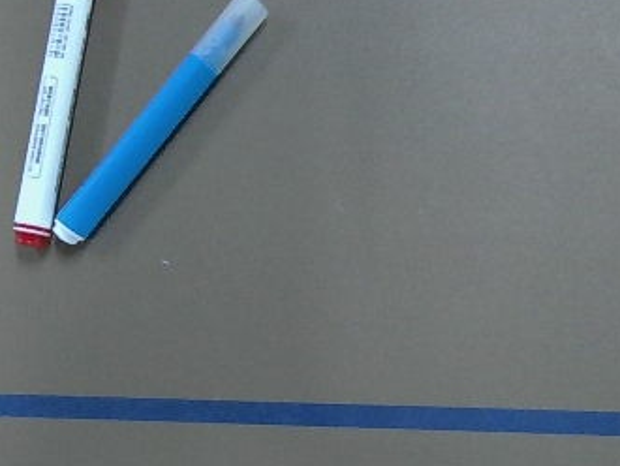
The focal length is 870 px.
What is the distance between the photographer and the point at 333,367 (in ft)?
1.206

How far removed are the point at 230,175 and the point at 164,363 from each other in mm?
87

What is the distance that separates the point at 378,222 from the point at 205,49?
10.4cm

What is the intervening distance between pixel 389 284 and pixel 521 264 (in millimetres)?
56

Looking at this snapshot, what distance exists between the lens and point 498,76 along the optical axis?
14.77 inches

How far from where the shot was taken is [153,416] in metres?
0.374

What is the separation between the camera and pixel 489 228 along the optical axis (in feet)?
1.206

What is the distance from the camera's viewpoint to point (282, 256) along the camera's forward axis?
0.376 meters

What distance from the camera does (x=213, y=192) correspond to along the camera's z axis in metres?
0.383

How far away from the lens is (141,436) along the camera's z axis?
0.373 metres

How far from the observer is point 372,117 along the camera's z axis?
37.9 centimetres

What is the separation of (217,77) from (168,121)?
0.030 metres

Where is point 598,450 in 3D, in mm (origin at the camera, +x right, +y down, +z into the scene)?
(120, 90, 351)

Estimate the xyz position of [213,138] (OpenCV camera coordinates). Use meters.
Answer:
(-0.042, -0.041, 0.386)

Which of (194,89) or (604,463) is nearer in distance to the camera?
(604,463)

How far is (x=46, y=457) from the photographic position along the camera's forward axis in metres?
0.376

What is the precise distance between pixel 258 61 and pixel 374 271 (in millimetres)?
105

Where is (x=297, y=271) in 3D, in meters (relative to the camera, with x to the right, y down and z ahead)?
(-0.005, 0.017, 0.374)

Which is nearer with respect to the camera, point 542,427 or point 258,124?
point 542,427

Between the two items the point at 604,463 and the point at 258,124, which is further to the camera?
the point at 258,124

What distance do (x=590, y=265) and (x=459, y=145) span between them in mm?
75
